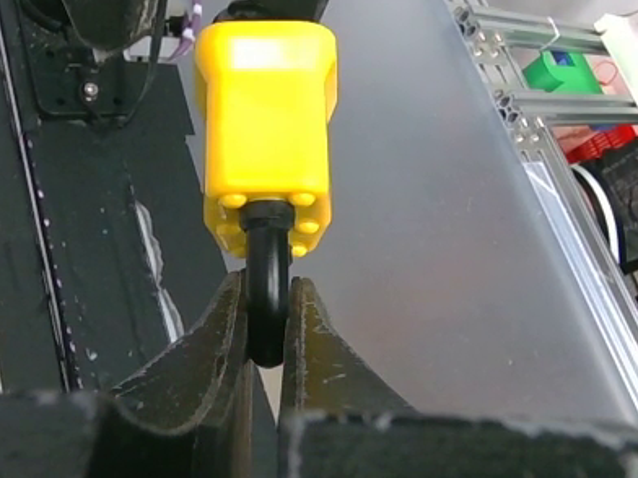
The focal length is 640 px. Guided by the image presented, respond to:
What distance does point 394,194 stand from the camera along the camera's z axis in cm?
57.3

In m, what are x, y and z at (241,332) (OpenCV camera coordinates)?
(-0.013, 0.016, 0.107)

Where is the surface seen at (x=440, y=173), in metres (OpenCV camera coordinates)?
(0.117, -0.064, 0.620)

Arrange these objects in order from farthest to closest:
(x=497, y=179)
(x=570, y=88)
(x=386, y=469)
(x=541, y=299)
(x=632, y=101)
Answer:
(x=632, y=101)
(x=570, y=88)
(x=497, y=179)
(x=541, y=299)
(x=386, y=469)

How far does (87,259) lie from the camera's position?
40.7 cm

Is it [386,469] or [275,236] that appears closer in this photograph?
[386,469]

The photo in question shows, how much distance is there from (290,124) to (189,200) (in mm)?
355

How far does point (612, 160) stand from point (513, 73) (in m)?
0.203

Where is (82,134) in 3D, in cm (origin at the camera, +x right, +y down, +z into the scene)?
(-16.6, -7.4, 43.9)

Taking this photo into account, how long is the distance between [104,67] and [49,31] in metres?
0.046

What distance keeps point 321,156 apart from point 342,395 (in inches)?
1.94

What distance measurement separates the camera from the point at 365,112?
59.9 centimetres

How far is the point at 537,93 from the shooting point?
0.731 metres

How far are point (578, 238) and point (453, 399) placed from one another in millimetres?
276

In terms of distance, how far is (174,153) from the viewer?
0.469 metres

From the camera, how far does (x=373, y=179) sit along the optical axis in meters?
0.566

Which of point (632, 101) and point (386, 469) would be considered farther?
point (632, 101)

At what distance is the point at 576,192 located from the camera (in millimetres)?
722

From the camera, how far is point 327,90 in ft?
0.404

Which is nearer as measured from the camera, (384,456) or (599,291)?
(384,456)

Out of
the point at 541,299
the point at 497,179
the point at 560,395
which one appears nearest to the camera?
the point at 560,395

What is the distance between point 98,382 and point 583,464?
1.259 ft

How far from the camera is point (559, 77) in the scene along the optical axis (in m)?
0.786
